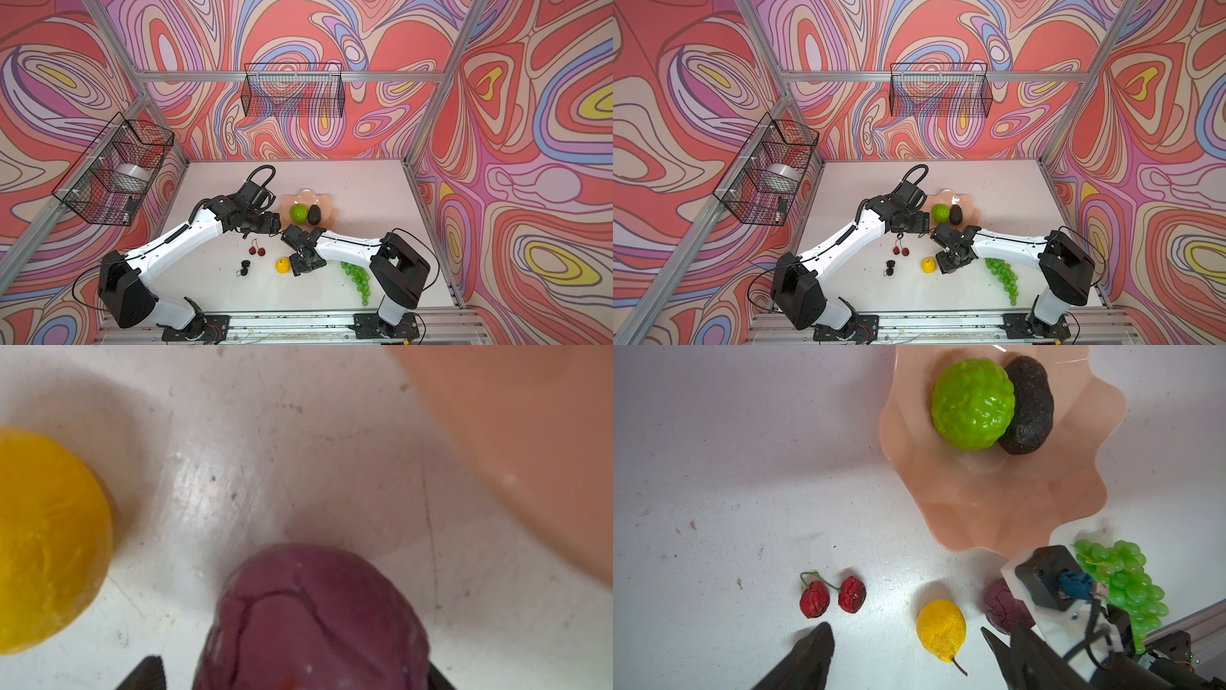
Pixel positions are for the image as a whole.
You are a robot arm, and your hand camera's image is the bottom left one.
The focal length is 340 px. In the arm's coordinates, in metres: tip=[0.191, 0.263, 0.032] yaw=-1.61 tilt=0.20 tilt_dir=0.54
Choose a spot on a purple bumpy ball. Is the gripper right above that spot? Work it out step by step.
Purple bumpy ball: pixel (311, 666)
Going straight down, the gripper lands at: (288, 617)
Gap right in the picture ≈ 0.008 m
Gap up in the picture ≈ 0.025 m, ignoring height (the point only appears below the landing spot because of the viewpoint)
Picture right, in the arm's axes = (cos(yaw), sin(yaw)) = (cos(-1.61), sin(-1.61)) = (-0.039, -0.999)
Picture up, in the arm's axes = (-sin(yaw), cos(yaw)) = (0.999, -0.039)
Move = gap right · picture right + gap up · picture up = 0.008 · (-0.039, -0.999) + 0.025 · (0.999, -0.039) = (0.025, -0.009) m
Target = tip + move = (0.191, 0.263) + (0.025, -0.009) = (0.216, 0.254) m
Distance to move = √(0.025² + (-0.009)²) = 0.027 m
Lined up (within 0.02 m)? 0.027 ≥ 0.02, so no
